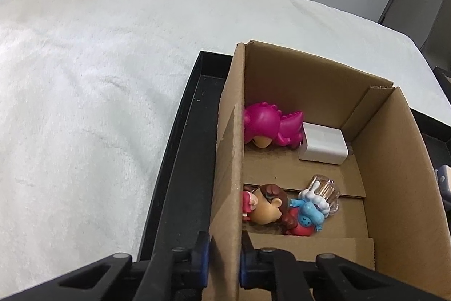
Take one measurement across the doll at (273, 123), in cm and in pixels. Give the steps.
True size ≈ 3.2 cm
Opposite edges: (273, 104), (273, 142)
Apparent size = 142 - 104 = 38 px
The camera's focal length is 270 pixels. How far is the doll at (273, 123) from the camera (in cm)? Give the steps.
Depth = focal length × true size / apparent size = 270 × 3.2 / 38 = 22.7 cm
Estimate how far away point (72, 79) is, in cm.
27.9
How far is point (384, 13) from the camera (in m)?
1.204
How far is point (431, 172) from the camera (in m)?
0.152
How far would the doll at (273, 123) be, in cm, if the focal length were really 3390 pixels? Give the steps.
Depth = focal length × true size / apparent size = 3390 × 3.2 / 38 = 285.5 cm
